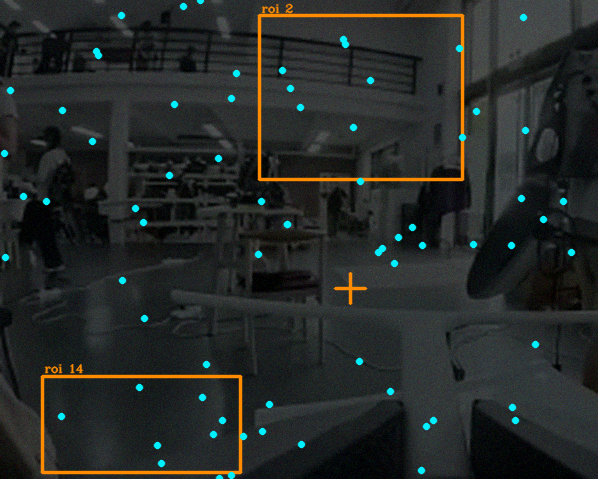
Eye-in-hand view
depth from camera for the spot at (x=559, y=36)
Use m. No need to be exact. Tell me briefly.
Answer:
Roughly 2.8 m from the viewpoint.
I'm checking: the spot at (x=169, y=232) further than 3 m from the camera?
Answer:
yep
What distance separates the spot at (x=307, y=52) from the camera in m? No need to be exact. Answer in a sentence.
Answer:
It's 5.7 m away.
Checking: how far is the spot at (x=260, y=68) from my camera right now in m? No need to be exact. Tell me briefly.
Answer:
Close to 5.8 m.
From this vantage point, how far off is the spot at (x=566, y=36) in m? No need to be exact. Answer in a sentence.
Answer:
Its depth is about 2.6 m.
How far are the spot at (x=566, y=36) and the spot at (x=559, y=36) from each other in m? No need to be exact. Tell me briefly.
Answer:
Best guess: 0.2 m.
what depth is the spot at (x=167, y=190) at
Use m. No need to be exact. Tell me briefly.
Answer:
6.3 m.
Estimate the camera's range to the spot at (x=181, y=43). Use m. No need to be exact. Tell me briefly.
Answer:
Approximately 5.8 m.
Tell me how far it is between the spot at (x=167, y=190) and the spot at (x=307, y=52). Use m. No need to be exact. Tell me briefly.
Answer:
About 3.3 m, straight-line.
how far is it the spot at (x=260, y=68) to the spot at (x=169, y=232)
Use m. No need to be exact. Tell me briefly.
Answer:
About 3.2 m, straight-line.
